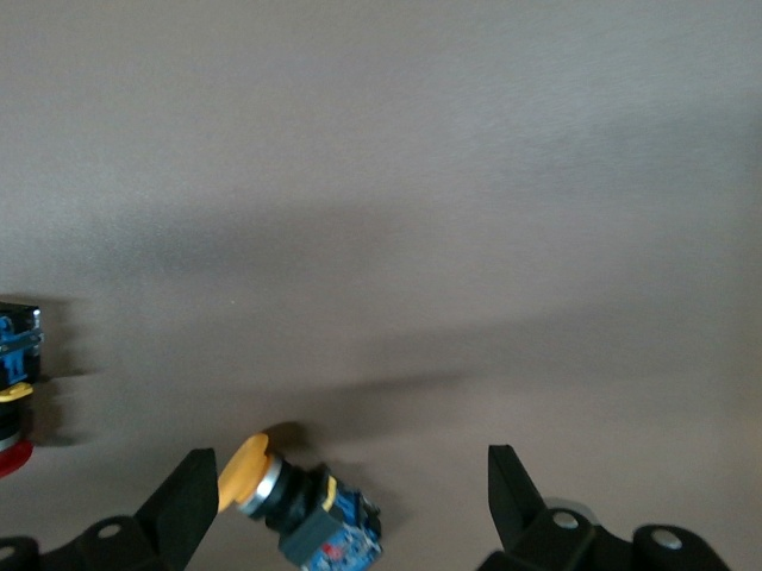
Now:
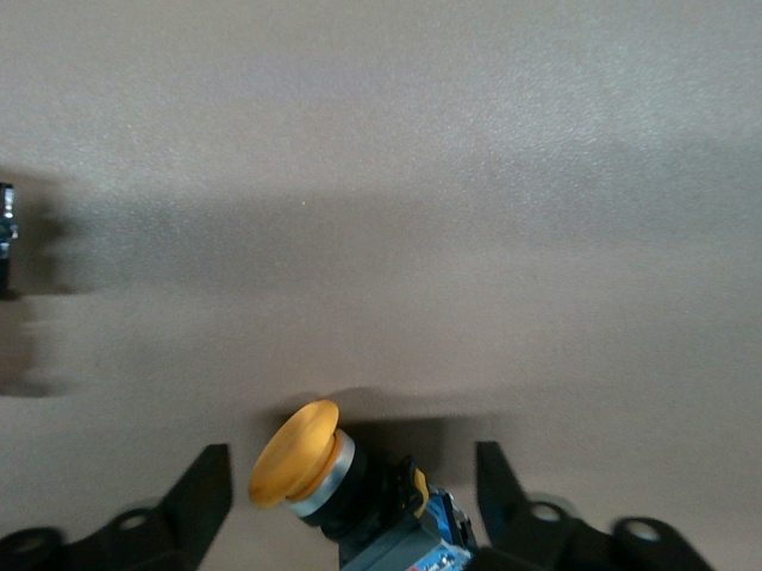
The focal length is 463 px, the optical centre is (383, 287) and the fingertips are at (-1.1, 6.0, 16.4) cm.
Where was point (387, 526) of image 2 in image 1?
[306, 517]
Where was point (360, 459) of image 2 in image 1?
[285, 473]
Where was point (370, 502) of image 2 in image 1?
[293, 502]
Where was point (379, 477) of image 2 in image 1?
[300, 483]
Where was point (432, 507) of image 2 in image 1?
[342, 502]
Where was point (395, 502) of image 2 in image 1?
[314, 500]
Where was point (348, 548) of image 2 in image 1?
[282, 536]
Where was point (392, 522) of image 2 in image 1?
[309, 514]
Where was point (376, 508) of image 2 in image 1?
[299, 505]
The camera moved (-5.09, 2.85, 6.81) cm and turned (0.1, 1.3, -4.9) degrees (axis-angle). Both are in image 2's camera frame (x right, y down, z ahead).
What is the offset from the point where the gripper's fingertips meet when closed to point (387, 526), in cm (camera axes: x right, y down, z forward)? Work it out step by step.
In image 1: (306, 517)
Lens distortion: small
Corrected for the turn = (306, 517) rotated by (-0.1, -1.3, 4.9) degrees = (276, 511)
Parallax in x = 276 − 387 = -111 px
Pixels from centre = 276 − 383 = -107 px
Depth = (focal length × move right − pixels from centre × move ahead) ÷ parallax = (463 × (-5.09) − (-107) × 6.81) ÷ (-111) = (-2356.67 − (-728.67)) ÷ (-111) = -1628 ÷ (-111) = 14.7 cm
Right of the camera = (x − centre x) × depth ÷ focal length = (387 − 383) × 14.7 ÷ 463 = 0.1 cm
Down from the camera = (y − centre y) × depth ÷ focal length = (526 − 287) × 14.7 ÷ 463 = 7.6 cm
From the fingertips = (right, down, depth) − fingertips = (0.1, 7.6, 14.7) − (-1.1, 6.0, 16.4) = (1.2, 1.6, -1.7) cm
Between the fingers? maybe
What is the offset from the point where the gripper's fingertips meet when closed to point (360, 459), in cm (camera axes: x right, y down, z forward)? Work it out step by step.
In image 1: (285, 473)
Lens distortion: small
Corrected for the turn = (285, 473) rotated by (-0.1, -1.3, 4.9) degrees = (258, 465)
Parallax in x = 258 − 360 = -102 px
Pixels from centre = 258 − 383 = -125 px
Depth = (focal length × move right − pixels from centre × move ahead) ÷ parallax = (463 × (-5.09) − (-125) × 6.81) ÷ (-102) = (-2356.67 − (-851.25)) ÷ (-102) = -1505.42 ÷ (-102) = 14.8 cm
Right of the camera = (x − centre x) × depth ÷ focal length = (360 − 383) × 14.8 ÷ 463 = -0.7 cm
Down from the camera = (y − centre y) × depth ÷ focal length = (459 − 287) × 14.8 ÷ 463 = 5.5 cm
From the fingertips = (right, down, depth) − fingertips = (-0.7, 5.5, 14.8) − (-1.1, 6.0, 16.4) = (0.4, -0.5, -1.6) cm
Between the fingers? yes
